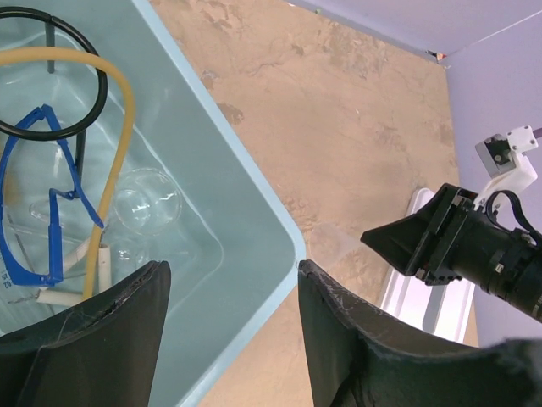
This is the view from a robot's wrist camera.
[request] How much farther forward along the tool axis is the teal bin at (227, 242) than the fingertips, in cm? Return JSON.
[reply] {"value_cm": 12.9}
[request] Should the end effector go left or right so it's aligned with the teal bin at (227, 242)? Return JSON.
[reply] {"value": "left"}
